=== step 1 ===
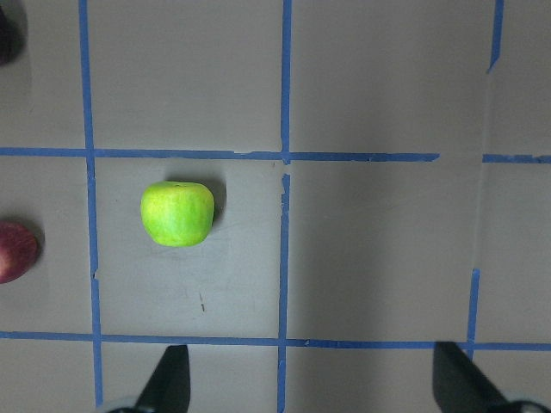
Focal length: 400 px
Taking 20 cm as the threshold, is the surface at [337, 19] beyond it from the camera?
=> Yes.
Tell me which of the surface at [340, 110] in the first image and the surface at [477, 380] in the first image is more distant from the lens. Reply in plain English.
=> The surface at [340, 110] in the first image is the farther one.
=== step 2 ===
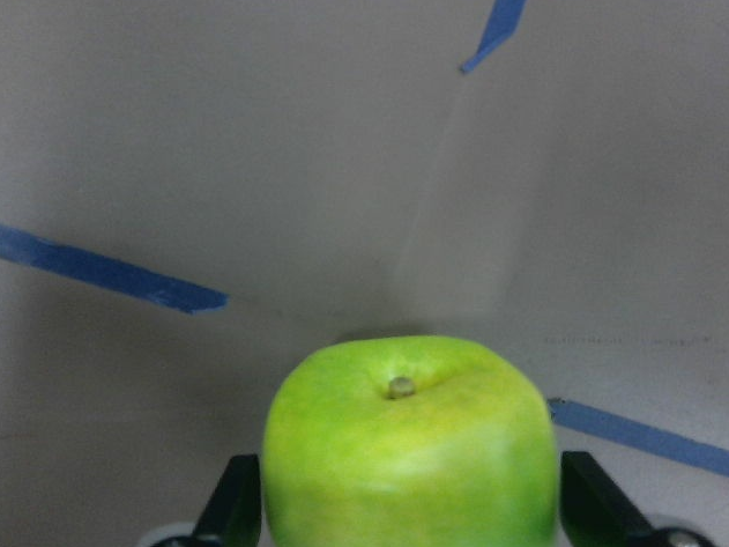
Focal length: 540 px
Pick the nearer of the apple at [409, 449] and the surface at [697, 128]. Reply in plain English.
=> Looks like the apple at [409, 449].
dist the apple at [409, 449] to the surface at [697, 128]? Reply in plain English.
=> Around 15.5 cm, point to point.
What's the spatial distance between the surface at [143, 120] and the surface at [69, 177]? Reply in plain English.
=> Looks like 2.9 cm.
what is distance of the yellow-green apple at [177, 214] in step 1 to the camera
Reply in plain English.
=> I'd say 42.1 cm.
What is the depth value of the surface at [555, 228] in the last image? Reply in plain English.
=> Maybe 18.7 cm.
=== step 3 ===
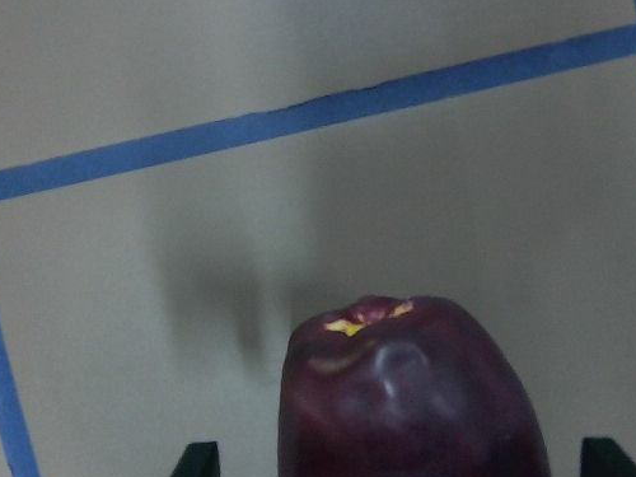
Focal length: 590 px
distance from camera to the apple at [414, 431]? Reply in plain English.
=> Its depth is about 15.1 cm.
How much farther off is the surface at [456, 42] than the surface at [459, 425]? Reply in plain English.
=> That's about 3.5 cm.
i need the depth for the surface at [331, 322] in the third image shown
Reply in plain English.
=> 17.6 cm, roughly.
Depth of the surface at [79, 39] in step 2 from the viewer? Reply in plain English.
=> The depth is 16.5 cm.
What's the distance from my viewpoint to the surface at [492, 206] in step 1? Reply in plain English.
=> The camera is 48.8 cm from the surface at [492, 206] in step 1.
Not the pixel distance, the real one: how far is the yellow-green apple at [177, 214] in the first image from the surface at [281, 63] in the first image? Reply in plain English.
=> Around 21.5 cm, point to point.
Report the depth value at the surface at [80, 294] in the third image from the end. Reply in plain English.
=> It's roughly 51.3 cm from the lens.
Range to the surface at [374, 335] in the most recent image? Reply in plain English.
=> About 16.1 cm.
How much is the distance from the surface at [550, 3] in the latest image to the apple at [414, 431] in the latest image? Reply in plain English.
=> It comes to 13.9 cm.
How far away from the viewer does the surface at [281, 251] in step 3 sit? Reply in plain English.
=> Around 19.4 cm.
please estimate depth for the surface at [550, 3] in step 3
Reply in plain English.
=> The surface at [550, 3] in step 3 sits about 18.5 cm away.
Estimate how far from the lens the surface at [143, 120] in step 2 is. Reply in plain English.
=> It's 16.9 cm away.
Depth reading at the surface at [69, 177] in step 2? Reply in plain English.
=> Around 16.8 cm.
